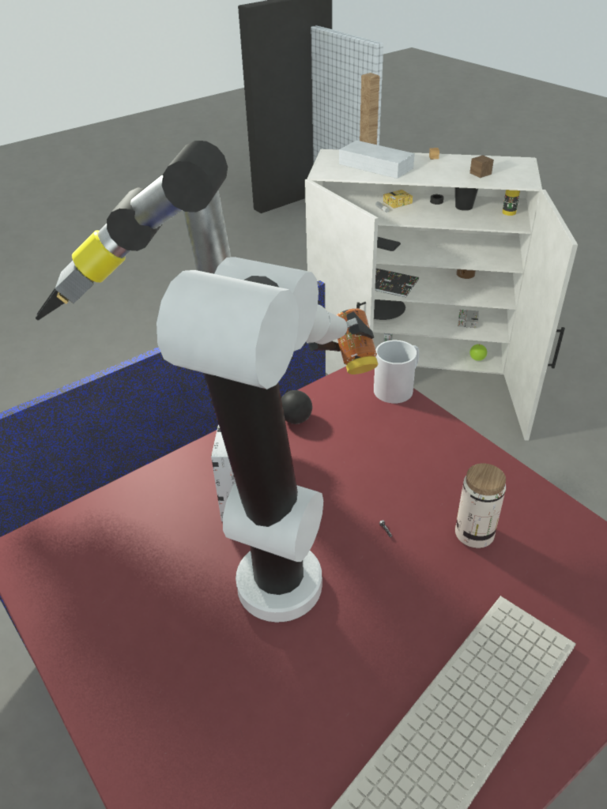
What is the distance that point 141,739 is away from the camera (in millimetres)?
978

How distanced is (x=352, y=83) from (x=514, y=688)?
3.105 metres

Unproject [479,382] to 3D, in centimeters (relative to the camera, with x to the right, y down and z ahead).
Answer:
(67.6, -8.4, 265.3)

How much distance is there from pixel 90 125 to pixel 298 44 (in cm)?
226.5

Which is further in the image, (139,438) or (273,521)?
(139,438)

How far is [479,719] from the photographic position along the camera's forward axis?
97.0 cm

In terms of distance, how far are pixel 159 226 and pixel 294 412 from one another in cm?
45.7

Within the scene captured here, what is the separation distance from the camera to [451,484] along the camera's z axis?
1.336 metres

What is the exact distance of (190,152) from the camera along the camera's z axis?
1046 millimetres

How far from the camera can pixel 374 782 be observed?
2.986 ft

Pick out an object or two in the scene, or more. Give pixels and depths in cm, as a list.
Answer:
- jar (480, 505): 114.2 cm

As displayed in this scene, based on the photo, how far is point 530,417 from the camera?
7.641 feet

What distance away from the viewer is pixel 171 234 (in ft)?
12.116

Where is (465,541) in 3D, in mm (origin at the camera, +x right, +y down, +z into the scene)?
(285, 241, 1212)

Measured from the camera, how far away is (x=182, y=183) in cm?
104.2

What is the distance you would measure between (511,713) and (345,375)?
2.729 feet

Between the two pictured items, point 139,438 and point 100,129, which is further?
point 100,129

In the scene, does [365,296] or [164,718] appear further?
[365,296]
